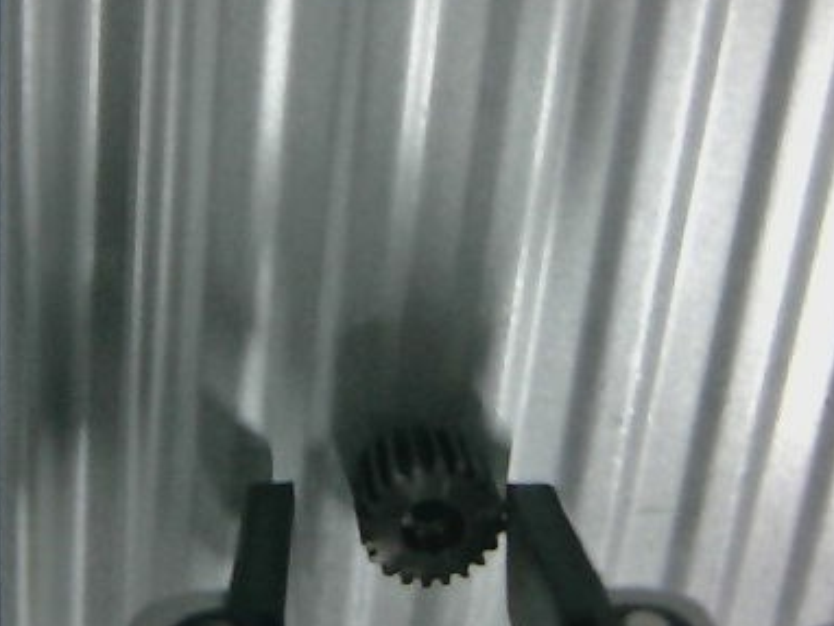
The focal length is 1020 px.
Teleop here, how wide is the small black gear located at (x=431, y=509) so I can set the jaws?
2.1 cm.

